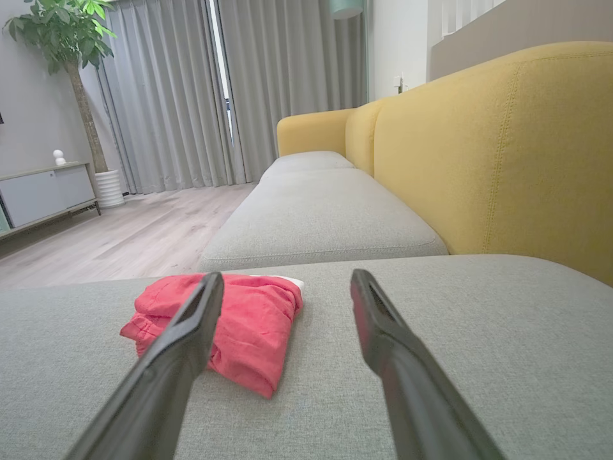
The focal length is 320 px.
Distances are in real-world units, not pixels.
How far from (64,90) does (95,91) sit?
48.0cm

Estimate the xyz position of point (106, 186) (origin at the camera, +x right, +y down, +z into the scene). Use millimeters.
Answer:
(-1974, -437, 2999)

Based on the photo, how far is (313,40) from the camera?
3.367 meters

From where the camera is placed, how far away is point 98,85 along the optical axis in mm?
3434

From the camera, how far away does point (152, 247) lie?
180.2 cm

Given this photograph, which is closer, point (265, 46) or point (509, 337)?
point (509, 337)

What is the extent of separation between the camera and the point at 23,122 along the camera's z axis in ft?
8.019

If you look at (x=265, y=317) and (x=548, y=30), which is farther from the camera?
(x=548, y=30)

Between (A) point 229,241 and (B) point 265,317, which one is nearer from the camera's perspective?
(B) point 265,317

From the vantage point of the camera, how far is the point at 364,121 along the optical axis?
1.796 metres

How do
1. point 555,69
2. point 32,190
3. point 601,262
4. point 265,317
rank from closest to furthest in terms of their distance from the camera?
1. point 265,317
2. point 555,69
3. point 601,262
4. point 32,190

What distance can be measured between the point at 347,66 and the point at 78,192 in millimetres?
2878

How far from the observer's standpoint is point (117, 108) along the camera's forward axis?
353.0cm

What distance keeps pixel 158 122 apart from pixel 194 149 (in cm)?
49.8

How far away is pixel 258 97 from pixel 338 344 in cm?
363.0

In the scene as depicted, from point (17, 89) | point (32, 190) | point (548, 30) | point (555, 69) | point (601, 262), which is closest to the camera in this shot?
point (555, 69)

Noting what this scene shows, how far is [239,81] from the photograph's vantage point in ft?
11.418

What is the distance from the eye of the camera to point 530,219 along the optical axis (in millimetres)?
584

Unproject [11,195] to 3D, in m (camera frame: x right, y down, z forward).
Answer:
(-1.944, -0.238, 1.914)

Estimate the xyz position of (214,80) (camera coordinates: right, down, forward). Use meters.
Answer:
(-1.000, -1.627, 3.476)

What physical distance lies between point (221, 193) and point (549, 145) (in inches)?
119.14

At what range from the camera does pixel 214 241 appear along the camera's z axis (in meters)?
0.745

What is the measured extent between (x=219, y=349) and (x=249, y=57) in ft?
12.298
